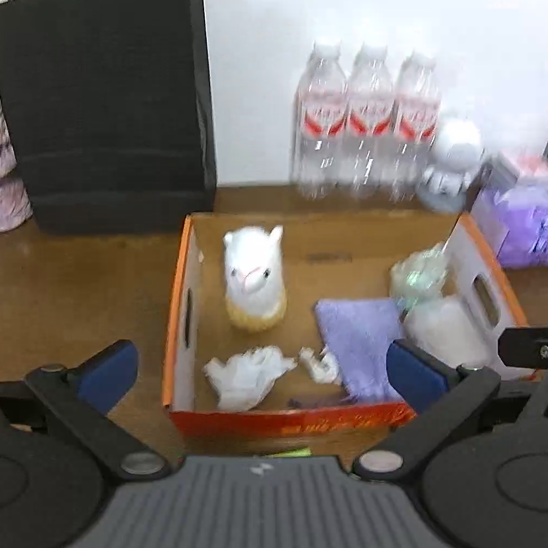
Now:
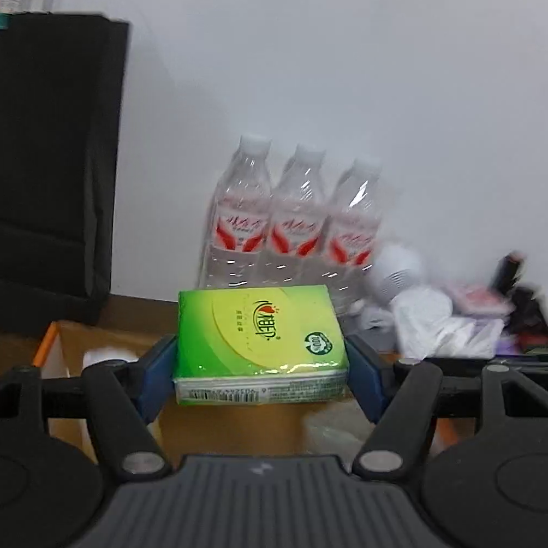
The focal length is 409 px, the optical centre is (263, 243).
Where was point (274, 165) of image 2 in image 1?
[345, 62]
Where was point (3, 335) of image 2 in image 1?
[135, 237]
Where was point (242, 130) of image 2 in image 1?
[314, 36]
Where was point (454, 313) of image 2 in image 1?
[509, 181]
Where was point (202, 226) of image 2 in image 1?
[291, 118]
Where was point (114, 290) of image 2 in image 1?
[220, 182]
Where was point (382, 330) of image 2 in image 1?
[450, 195]
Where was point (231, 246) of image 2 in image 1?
[318, 132]
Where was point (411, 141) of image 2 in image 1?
[461, 30]
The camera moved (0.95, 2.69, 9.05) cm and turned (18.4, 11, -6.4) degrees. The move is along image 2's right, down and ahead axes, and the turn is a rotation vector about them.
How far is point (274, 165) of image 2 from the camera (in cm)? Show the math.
Same point in image 1: (345, 62)
Lens distortion: too large to triangulate
Depth: about 44.8 cm
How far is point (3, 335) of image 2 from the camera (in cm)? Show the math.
Same point in image 1: (135, 237)
Lens distortion: too large to triangulate
Depth: about 36.0 cm
